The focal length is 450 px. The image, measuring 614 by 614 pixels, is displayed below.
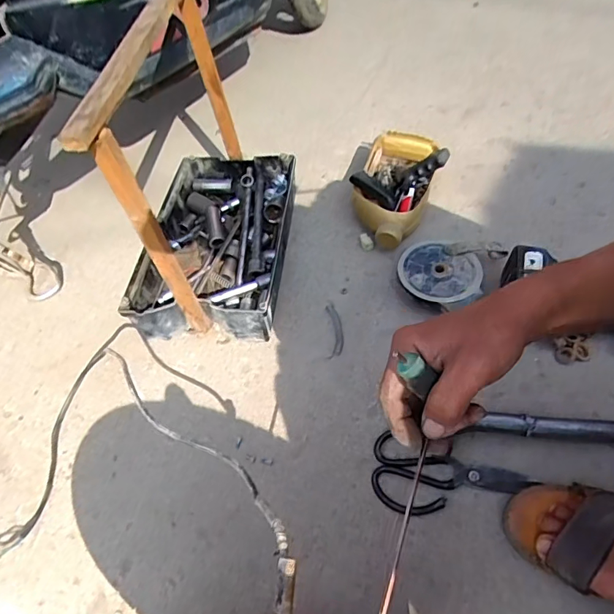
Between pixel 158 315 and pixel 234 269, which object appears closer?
pixel 158 315

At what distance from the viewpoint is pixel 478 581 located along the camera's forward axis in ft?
1.558

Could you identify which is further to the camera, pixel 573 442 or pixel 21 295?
pixel 21 295

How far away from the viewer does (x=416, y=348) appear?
33.2cm

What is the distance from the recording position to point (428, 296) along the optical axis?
64.5 centimetres

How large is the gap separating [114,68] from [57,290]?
0.431m

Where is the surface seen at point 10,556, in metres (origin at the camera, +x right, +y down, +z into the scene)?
(-0.349, 0.293, 0.530)

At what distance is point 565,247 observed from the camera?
2.379ft

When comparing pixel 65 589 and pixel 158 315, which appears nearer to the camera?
pixel 65 589

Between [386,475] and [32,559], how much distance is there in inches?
16.81

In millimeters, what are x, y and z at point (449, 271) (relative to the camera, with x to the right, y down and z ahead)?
(210, -52, 664)

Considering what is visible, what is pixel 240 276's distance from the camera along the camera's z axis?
727 millimetres

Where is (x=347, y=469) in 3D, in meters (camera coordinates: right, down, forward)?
(0.050, 0.201, 0.558)

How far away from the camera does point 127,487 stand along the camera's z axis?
1.853 feet

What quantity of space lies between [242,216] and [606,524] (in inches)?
24.95

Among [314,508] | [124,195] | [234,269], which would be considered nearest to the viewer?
[124,195]

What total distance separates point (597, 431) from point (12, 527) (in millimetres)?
712

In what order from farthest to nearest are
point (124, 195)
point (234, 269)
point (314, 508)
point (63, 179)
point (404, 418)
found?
point (63, 179), point (234, 269), point (314, 508), point (124, 195), point (404, 418)

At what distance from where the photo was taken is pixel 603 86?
2.582 feet

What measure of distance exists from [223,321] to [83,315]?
0.252 meters

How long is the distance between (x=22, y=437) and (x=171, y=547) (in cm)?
27.0

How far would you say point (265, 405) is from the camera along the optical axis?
62.0 centimetres

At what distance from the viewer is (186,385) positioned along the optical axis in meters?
0.647
